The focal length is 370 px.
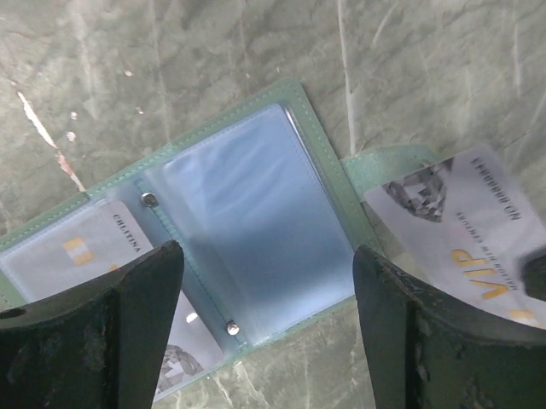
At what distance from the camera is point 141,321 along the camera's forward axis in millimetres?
105

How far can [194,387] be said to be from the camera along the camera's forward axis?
7.30 inches

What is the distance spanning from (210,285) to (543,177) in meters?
0.165

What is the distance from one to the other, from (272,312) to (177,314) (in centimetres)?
4.2

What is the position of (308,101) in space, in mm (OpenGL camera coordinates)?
(15, 44, -157)

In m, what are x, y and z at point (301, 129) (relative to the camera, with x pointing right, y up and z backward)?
(0.012, 0.032, -0.156)

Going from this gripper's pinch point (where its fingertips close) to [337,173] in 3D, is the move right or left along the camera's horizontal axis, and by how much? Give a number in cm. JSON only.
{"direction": "right", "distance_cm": 3.1}

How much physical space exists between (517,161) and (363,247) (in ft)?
0.307

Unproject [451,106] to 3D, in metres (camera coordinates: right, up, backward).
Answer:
(0.079, 0.044, -0.161)

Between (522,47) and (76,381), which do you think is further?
(522,47)

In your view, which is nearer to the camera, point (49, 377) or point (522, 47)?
point (49, 377)

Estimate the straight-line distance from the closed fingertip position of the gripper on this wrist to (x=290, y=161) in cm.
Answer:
3.9

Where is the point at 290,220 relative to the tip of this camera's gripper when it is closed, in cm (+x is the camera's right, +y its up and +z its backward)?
(1.0, 1.1, -1.3)

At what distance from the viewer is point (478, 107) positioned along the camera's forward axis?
16.1 centimetres

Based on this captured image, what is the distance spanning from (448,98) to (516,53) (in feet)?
0.115

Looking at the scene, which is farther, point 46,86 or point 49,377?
point 46,86

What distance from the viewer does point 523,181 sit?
0.170 meters

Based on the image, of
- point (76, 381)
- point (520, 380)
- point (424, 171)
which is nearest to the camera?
point (520, 380)

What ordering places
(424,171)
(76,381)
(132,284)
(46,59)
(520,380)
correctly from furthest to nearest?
(46,59) → (424,171) → (132,284) → (76,381) → (520,380)

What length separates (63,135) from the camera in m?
0.156

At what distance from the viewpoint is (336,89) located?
157 millimetres

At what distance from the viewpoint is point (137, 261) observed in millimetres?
119

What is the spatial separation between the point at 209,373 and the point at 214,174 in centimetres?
10.1

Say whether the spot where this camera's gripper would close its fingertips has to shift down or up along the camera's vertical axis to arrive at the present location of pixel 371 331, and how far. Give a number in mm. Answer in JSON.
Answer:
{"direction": "down", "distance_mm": 22}

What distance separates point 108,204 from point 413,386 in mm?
130

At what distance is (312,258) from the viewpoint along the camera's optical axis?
166 mm

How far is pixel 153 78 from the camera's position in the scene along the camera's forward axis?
153mm
